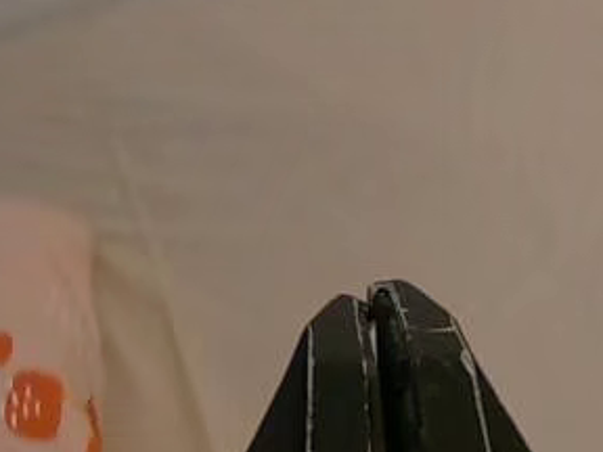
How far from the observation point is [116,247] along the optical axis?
2.186 feet

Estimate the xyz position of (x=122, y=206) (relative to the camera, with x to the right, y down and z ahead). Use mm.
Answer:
(-143, -16, 698)

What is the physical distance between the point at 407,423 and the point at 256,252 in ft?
1.826

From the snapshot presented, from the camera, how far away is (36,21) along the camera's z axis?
0.890m

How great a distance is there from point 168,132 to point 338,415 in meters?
0.687

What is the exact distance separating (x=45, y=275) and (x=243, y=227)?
156 millimetres

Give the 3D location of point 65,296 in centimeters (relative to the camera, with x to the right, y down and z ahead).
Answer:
(-15.1, 4.5, 56.0)

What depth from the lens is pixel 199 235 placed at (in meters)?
0.659

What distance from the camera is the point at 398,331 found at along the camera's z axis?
0.290 ft

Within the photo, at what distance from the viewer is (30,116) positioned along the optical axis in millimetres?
793

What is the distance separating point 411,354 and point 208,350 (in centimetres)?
51.2

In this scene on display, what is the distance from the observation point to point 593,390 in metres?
0.505

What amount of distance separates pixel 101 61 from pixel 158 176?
17.9 centimetres

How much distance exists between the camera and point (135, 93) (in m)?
0.792

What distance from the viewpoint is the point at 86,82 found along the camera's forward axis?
2.665 ft

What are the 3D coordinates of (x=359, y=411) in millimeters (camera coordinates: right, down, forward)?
(5, 17, 81)

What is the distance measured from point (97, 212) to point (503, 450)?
0.646 m

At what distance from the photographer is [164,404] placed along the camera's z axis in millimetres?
561
